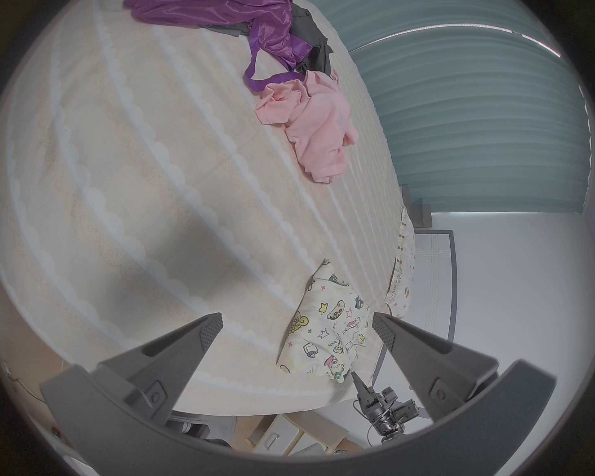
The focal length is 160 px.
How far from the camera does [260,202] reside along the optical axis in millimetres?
212

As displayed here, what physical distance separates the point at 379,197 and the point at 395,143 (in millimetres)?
959

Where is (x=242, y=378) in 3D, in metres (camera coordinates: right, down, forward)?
(-0.077, 0.201, 0.178)

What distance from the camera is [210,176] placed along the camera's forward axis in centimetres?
16.2

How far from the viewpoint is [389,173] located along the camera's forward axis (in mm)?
851

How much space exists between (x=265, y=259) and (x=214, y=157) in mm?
144

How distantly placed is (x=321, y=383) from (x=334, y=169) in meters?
0.51

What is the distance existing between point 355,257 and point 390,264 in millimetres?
509

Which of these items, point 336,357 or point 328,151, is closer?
point 328,151

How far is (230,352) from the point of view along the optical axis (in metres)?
0.17

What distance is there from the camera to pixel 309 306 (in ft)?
0.83

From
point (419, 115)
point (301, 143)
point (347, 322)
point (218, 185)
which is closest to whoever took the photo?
point (218, 185)

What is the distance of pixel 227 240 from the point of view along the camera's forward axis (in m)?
0.18

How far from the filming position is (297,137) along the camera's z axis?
24.1 cm

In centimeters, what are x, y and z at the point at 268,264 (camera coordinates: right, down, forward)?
(-3.8, 3.6, 22.2)

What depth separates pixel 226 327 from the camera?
0.17m

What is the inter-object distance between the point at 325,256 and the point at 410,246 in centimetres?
92.1

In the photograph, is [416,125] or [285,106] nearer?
[285,106]

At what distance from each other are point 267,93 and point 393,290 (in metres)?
0.94

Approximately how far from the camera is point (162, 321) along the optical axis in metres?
0.12

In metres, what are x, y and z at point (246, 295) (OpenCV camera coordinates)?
(-0.063, 0.073, 0.194)

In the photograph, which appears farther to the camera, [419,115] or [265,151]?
[419,115]

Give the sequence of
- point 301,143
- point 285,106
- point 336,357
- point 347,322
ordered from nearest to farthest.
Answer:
point 285,106 < point 301,143 < point 336,357 < point 347,322
